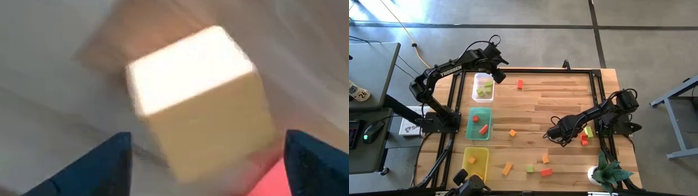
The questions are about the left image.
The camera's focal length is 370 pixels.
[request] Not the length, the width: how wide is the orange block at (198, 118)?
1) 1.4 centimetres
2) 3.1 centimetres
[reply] 2
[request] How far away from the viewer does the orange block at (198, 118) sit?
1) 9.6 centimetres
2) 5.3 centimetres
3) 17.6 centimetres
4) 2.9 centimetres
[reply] 1
